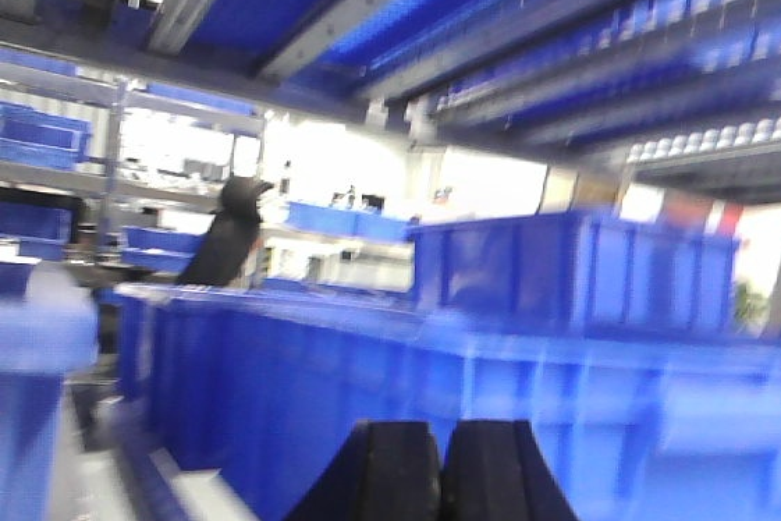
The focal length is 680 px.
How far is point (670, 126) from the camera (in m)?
1.056
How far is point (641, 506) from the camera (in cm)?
35.6
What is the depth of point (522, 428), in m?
0.108
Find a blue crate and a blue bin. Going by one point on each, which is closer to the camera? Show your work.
Blue crate: at (577, 270), depth ~ 90.5 cm
Blue bin: at (48, 326), depth ~ 21.1 cm
Depths: 21.1 < 90.5
Closer: blue bin
